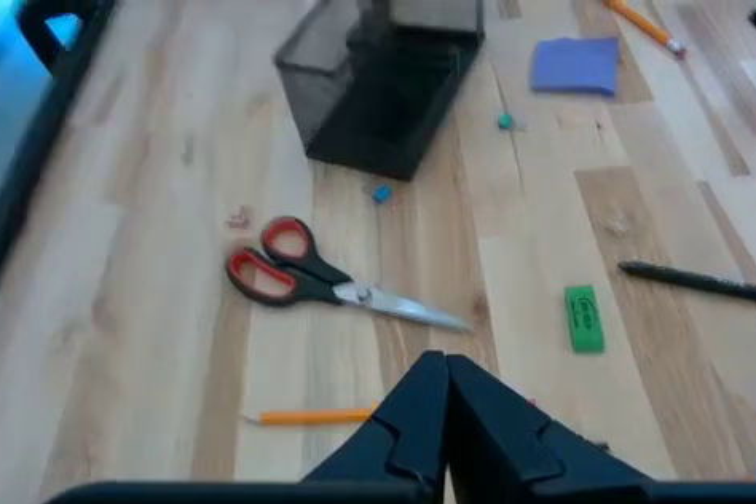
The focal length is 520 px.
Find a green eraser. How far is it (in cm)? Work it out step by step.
Pixel: (582, 311)
Endpoints: (577, 285), (590, 351)
Apparent size = sqrt((590 - 577)**2 + (351 - 285)**2) = 67 px
Real size ~ 4.8 cm
Distance = focal length * real size / apparent size = 520 * 4.8 / 67 = 37.3 cm
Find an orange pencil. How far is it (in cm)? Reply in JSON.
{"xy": [661, 32], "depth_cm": 49.8}
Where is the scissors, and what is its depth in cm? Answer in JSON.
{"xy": [313, 279], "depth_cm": 39.1}
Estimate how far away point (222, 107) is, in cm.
51.9
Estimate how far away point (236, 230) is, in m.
0.431
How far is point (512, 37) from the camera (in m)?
0.527
